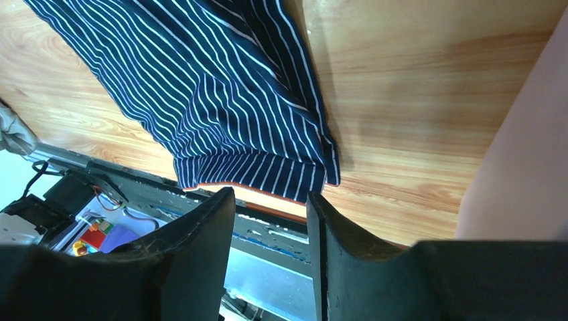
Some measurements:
Question: What's the range from the camera to the striped cloth at pixel column 199, row 65? Answer in inches. Just the number.
Answer: 6

Question: So if I just push forward from here, do I pass within 1 inch of the striped cloth at pixel column 199, row 65? (Y/N)
Answer: N

